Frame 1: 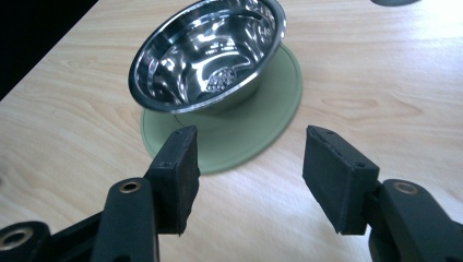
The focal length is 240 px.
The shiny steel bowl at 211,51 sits 237 millimetres from the camera.
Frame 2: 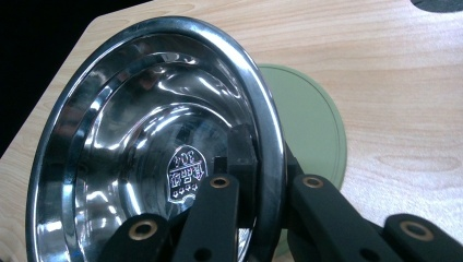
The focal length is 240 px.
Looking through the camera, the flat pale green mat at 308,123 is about 165 millimetres away.
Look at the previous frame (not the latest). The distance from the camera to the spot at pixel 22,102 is 376 millimetres.
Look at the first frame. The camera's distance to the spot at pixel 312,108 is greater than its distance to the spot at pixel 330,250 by 50 millimetres.
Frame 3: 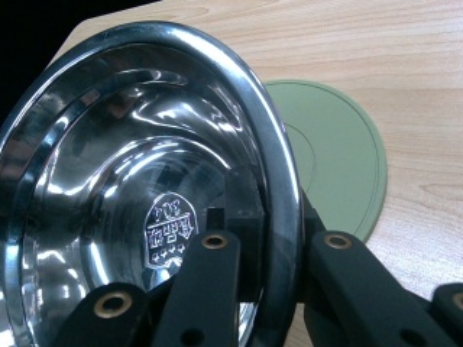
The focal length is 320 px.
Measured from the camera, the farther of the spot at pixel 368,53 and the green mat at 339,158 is the spot at pixel 368,53.
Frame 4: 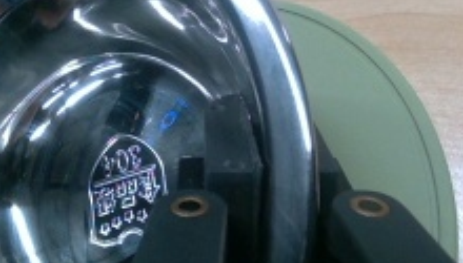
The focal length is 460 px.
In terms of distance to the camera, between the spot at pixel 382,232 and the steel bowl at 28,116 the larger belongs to the steel bowl at 28,116.
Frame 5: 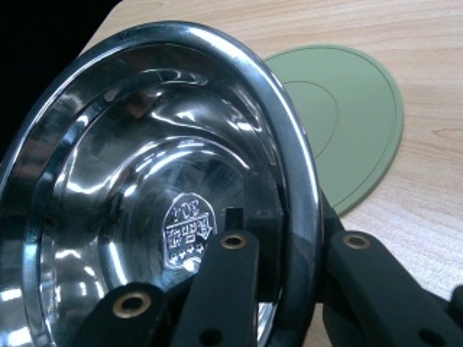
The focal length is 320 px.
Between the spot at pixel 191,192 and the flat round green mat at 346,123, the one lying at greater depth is the flat round green mat at 346,123.
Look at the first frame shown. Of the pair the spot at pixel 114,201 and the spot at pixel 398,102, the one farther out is the spot at pixel 398,102.
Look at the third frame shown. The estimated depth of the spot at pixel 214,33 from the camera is 314 millimetres.
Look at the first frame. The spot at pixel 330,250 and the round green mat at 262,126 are 93 millimetres apart.
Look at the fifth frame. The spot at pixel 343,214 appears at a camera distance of 176 millimetres.
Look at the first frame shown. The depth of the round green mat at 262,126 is 185 millimetres.
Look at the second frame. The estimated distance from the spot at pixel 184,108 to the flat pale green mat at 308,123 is 88 millimetres.
